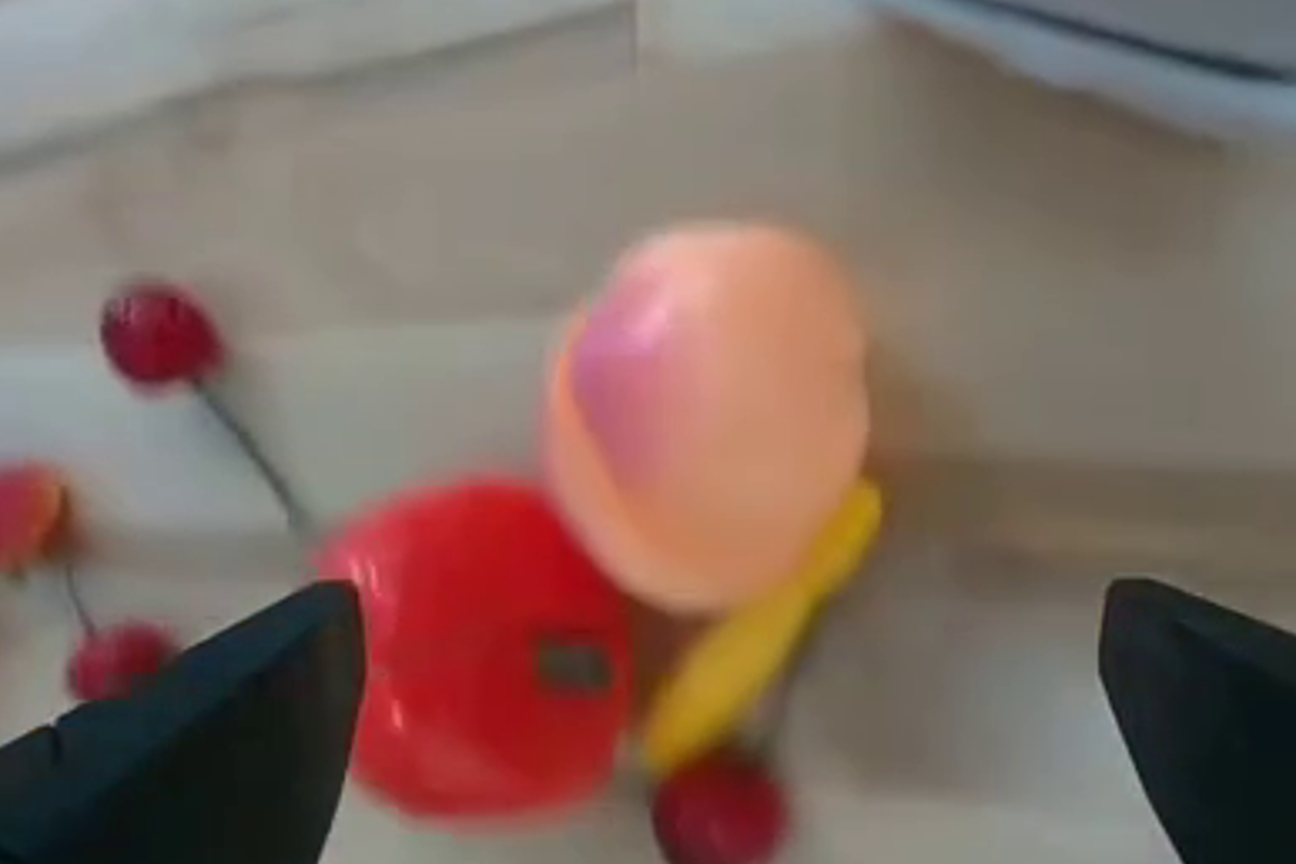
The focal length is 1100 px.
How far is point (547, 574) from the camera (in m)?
0.18
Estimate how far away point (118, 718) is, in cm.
7.4
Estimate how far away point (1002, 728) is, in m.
0.18
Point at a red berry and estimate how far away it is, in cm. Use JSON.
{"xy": [165, 349], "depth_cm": 23.5}
